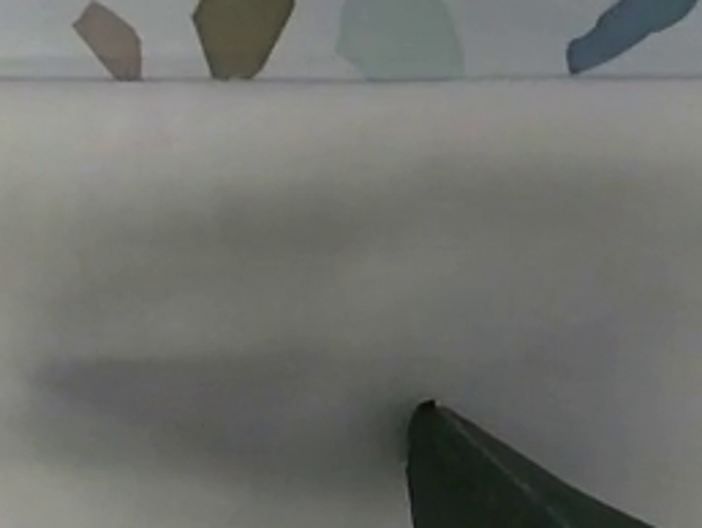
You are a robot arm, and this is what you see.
Query: How far away from the viewer does pixel [104, 118] sit in m? Format: JSON
Result: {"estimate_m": 0.147}
Query: What's the distance to pixel [450, 34] from the camera position in m? Format: JSON
Result: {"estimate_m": 0.136}
Query: How far away from the viewer does pixel [398, 167] sit in m? Format: JSON
Result: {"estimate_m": 0.143}
Query: Please determine how far apart pixel [450, 34] and pixel [398, 167] are. (Unit: m) Format: JSON
Result: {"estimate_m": 0.018}
Query: What distance is pixel [197, 371] from the camera at in m? Format: JSON
Result: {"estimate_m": 0.158}
Query: How far away from the viewer does pixel [180, 1] sit in m? Format: JSON
Result: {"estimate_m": 0.139}
